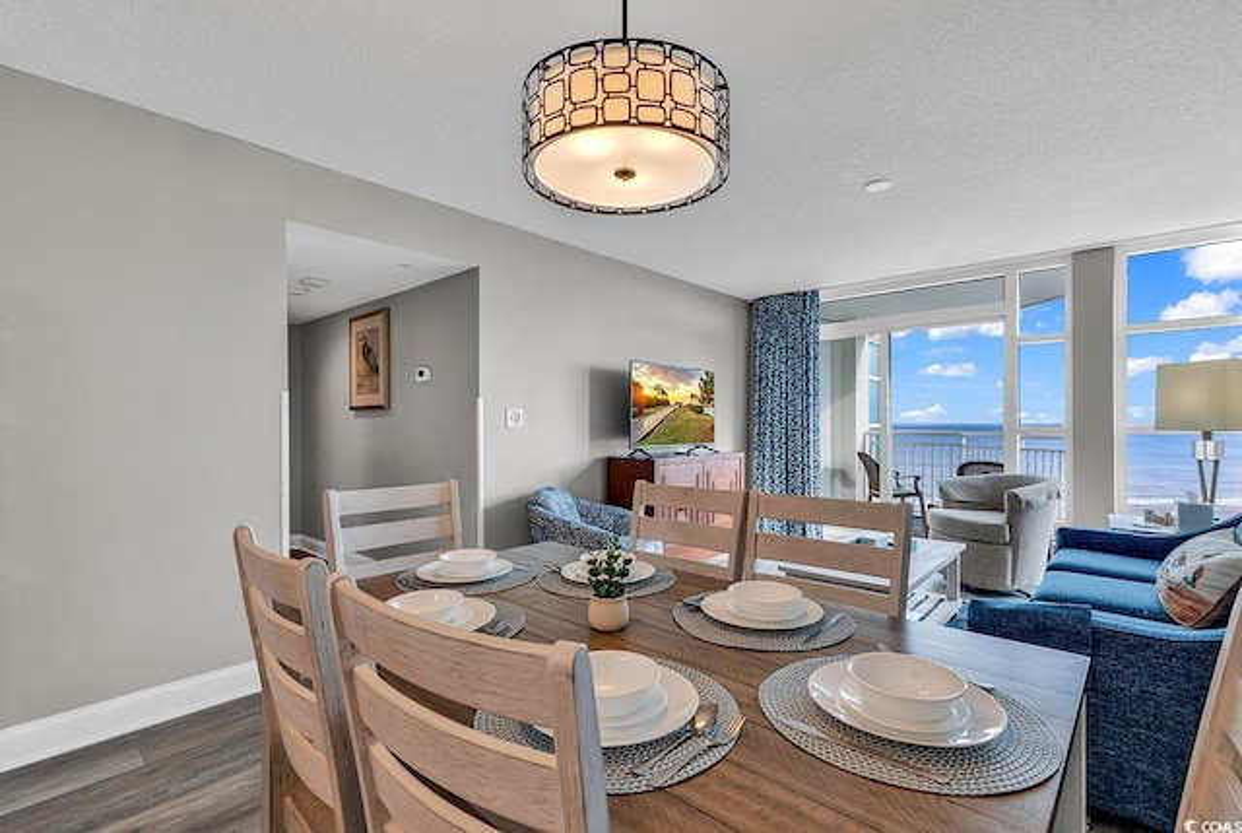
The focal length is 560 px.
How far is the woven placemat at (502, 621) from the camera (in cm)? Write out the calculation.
Opposite edges: (478, 629), (525, 615)
Real size ≈ 10.9 cm
Size in the image = √((525 − 478)² + (629 − 615)²) = 49 px
Depth = focal length × real size ÷ size in the image = 560 × 10.9 ÷ 49 = 124.6 cm
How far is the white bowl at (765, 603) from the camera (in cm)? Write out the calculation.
Opposite edges: (727, 598), (804, 601)
Real size ≈ 17.0 cm
Size in the image = √((804 − 727)² + (601 − 598)²) = 77 px
Depth = focal length × real size ÷ size in the image = 560 × 17.0 ÷ 77 = 123.6 cm
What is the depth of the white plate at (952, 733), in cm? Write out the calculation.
Opposite edges: (805, 685), (1007, 724)
Real size ≈ 29.9 cm
Size in the image = √((1007 − 805)² + (724 − 685)²) = 206 px
Depth = focal length × real size ÷ size in the image = 560 × 29.9 ÷ 206 = 81.3 cm
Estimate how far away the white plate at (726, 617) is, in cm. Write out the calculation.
Opposite edges: (698, 606), (822, 618)
Real size ≈ 27.5 cm
Size in the image = √((822 − 698)² + (618 − 606)²) = 125 px
Depth = focal length × real size ÷ size in the image = 560 × 27.5 ÷ 125 = 123.2 cm
